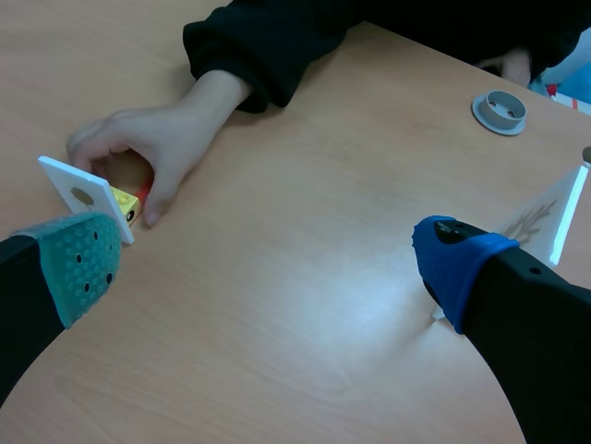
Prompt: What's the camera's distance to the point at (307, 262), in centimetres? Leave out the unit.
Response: 36.0

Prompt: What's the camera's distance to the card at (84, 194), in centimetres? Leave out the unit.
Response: 29.3

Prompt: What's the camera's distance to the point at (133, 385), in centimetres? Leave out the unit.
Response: 28.3

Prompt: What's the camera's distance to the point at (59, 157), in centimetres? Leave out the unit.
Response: 37.6

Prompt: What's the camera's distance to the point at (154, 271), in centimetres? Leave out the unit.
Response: 33.1

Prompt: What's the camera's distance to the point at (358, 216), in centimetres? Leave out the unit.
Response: 39.6

